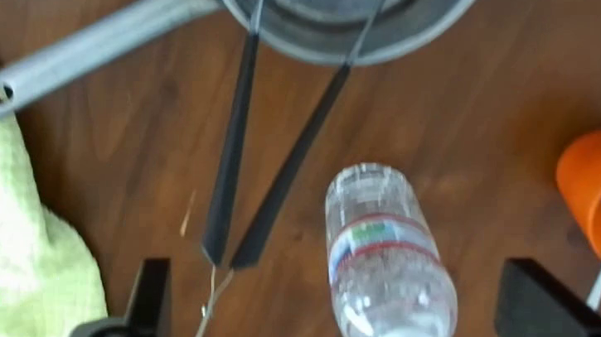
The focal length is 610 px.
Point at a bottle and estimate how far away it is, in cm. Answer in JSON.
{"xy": [390, 280], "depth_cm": 29.2}
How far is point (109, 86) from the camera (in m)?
0.434
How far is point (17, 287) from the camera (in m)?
0.476
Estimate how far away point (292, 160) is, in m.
0.307
